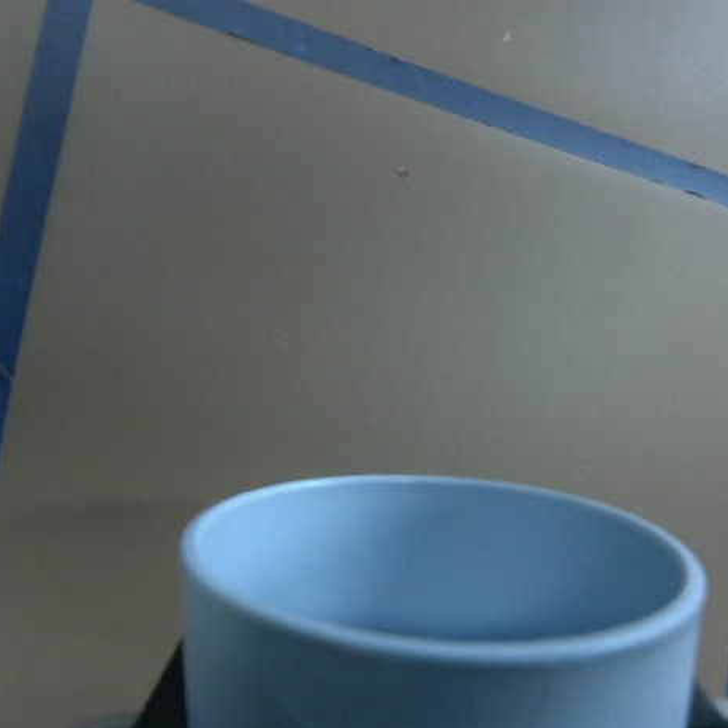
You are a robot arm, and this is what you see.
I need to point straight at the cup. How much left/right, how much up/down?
Left: 0.007 m / up: 0.013 m
